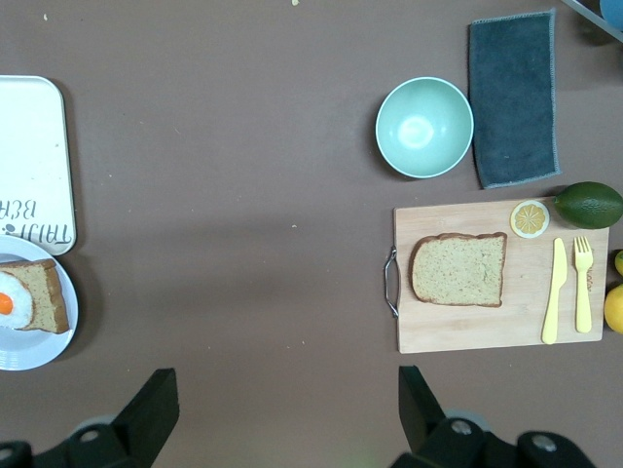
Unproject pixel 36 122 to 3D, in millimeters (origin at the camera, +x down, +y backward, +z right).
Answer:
(-169, -556, -413)

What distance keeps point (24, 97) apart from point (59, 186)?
0.443ft

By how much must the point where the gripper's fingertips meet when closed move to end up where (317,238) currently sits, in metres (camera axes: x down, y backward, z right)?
(-0.055, -0.426, 0.017)

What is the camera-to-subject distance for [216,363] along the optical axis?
0.624 meters

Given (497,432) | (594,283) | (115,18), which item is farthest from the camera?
(497,432)

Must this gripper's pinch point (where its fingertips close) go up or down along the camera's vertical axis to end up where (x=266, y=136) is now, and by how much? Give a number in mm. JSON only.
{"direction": "up", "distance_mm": 208}

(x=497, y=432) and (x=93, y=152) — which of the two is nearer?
(x=93, y=152)

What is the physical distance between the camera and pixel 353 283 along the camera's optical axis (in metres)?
0.602

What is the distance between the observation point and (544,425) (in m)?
0.643

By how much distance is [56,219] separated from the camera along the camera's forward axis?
1.900 ft

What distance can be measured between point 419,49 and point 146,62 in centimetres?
39.7

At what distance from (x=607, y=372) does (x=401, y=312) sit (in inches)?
14.54

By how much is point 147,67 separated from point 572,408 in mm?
877

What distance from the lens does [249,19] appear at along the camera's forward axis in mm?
535

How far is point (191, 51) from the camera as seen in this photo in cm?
54.2

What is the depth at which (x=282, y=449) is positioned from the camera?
652mm

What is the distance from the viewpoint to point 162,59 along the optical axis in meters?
0.544

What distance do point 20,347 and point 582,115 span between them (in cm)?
93.9

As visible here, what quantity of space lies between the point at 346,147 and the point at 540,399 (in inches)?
21.08

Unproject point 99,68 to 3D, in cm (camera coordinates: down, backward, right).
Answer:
(-24.4, -54.6, -31.3)

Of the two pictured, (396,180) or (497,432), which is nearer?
(396,180)

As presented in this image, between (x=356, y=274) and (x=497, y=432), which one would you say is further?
(x=497, y=432)

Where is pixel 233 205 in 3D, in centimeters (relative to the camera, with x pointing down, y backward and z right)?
(-4.7, -58.0, -12.4)

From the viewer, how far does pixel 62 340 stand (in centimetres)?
58.0

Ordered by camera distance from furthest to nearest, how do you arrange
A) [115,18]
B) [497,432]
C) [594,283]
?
[497,432] > [594,283] > [115,18]

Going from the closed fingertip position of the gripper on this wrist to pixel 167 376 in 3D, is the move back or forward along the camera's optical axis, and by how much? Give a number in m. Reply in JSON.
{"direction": "back", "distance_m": 0.023}

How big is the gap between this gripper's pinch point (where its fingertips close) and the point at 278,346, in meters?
0.474
